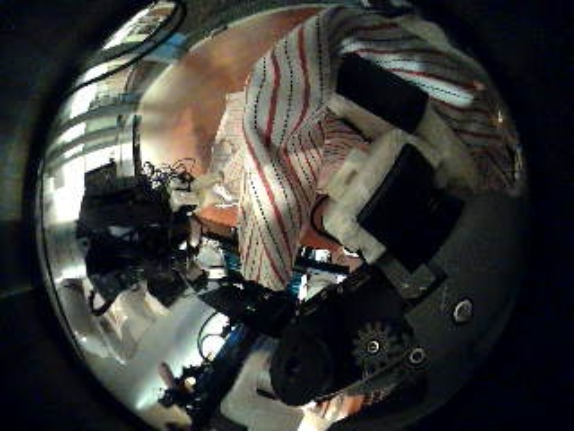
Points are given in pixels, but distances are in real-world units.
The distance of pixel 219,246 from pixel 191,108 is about 50 cm.
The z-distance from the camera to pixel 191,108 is 29 cm.
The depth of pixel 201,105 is 27 cm.
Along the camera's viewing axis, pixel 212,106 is 26 cm out.
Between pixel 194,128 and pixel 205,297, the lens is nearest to pixel 194,128.
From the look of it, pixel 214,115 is 27 cm from the camera.
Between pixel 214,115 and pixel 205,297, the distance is 62 cm.
